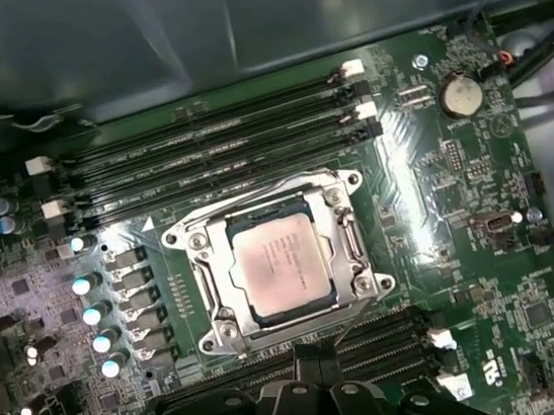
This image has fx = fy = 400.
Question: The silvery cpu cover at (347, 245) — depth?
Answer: 7.7 inches

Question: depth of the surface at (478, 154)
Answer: 8.0 inches

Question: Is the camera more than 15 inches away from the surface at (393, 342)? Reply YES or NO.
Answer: NO

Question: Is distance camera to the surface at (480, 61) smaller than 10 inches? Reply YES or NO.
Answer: YES

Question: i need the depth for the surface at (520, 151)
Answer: 8.1 inches

